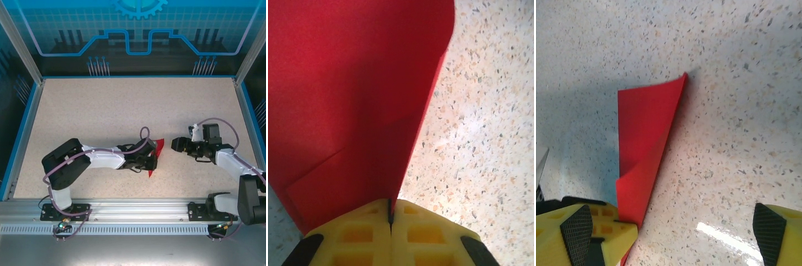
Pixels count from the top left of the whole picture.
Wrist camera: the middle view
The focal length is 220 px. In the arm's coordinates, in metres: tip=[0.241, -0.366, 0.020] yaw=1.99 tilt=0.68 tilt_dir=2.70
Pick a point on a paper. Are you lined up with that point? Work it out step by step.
Paper: at (321, 82)
Where the gripper would land, going straight down: (382, 205)
Error right in the image ≈ -0.027 m
Error up in the image ≈ 0.053 m
Image right, in the arm's axes = (cos(yaw), sin(yaw)) = (cos(1.99), sin(1.99)) = (-0.407, 0.913)
Image up, in the arm's axes = (-sin(yaw), cos(yaw)) = (-0.913, -0.407)
Move = error right × image right + error up × image up = -0.027 × (-0.407, 0.913) + 0.053 × (-0.913, -0.407) = (-0.037, -0.046) m
New position = tip + move = (0.241, -0.366) + (-0.037, -0.046) = (0.204, -0.412) m
Distance to move = √((-0.037)² + (-0.046)²) = 0.059 m
Lined up (within 0.02 m)? 0.059 ≥ 0.02, so no
